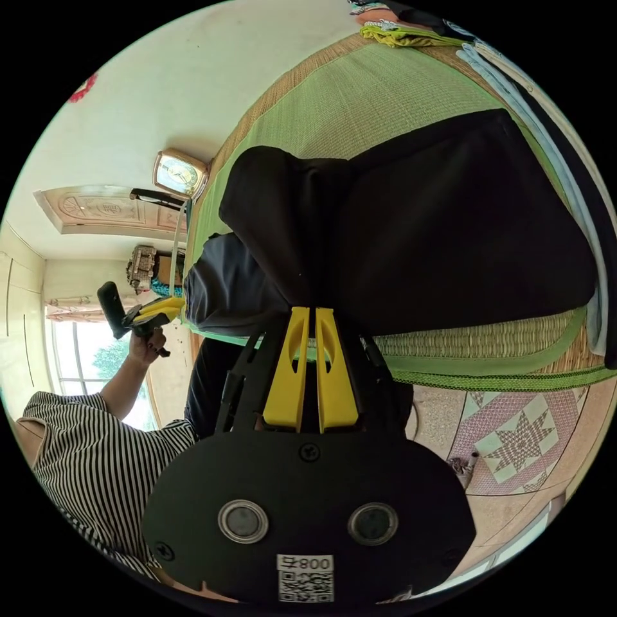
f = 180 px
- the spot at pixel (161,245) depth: 66.0 in
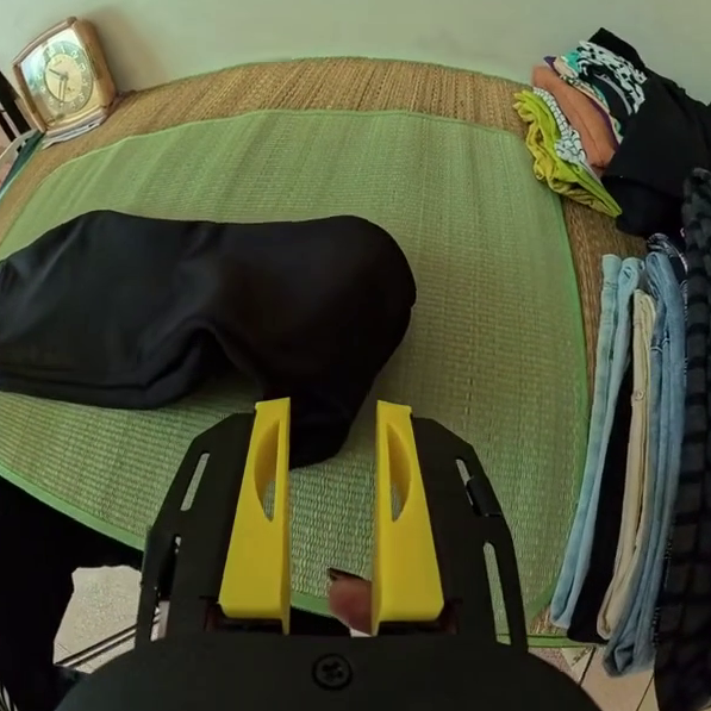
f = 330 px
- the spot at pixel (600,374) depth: 11.3 in
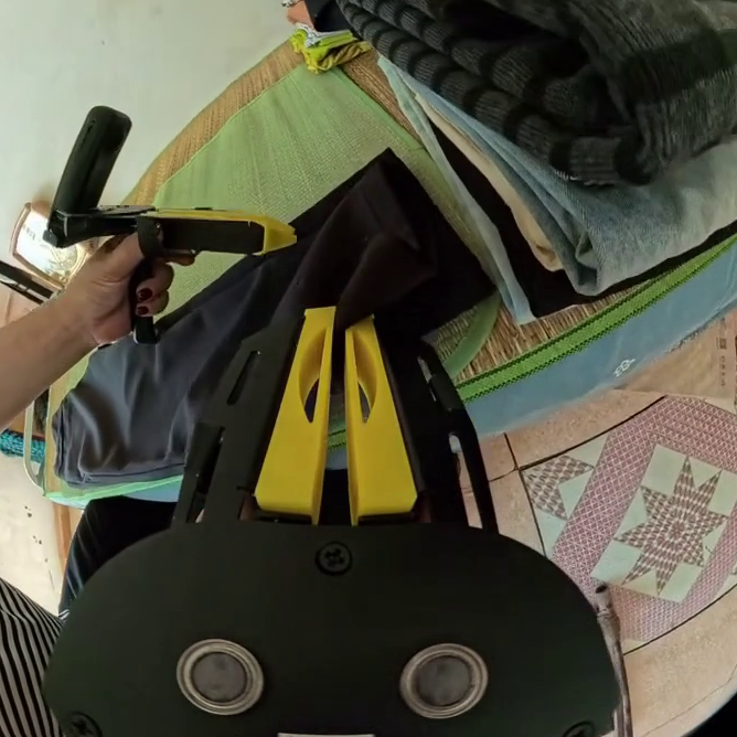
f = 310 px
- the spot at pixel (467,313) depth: 8.9 in
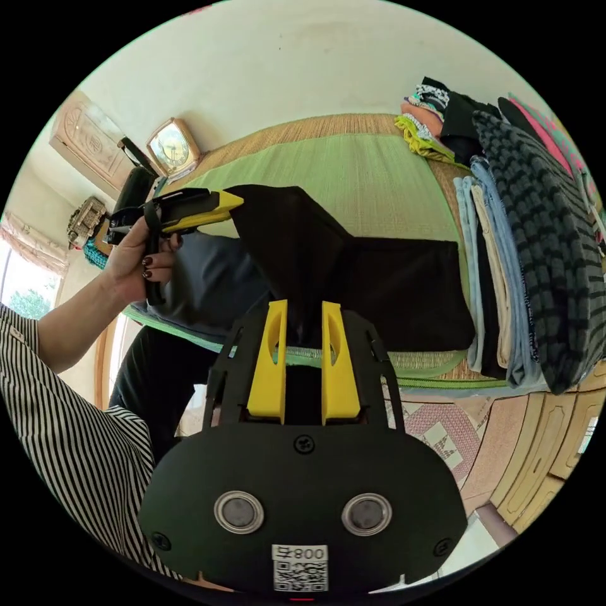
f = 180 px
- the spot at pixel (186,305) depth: 13.8 in
